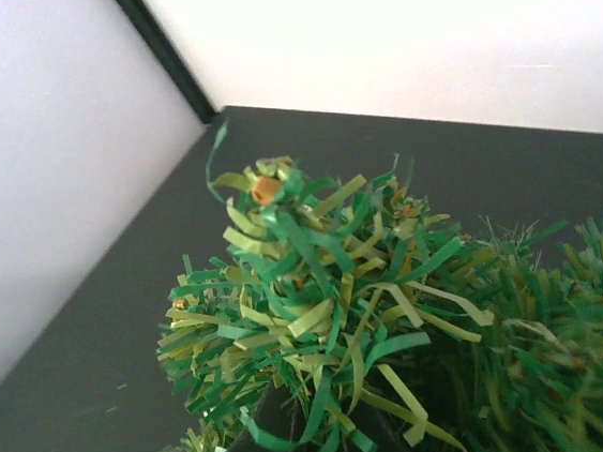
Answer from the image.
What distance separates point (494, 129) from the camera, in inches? 19.5
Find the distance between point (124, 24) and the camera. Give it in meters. 0.659
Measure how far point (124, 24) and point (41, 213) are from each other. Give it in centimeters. 32.1
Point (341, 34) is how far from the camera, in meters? 0.516
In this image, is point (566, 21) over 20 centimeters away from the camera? Yes.
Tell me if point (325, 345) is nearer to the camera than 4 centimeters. No.
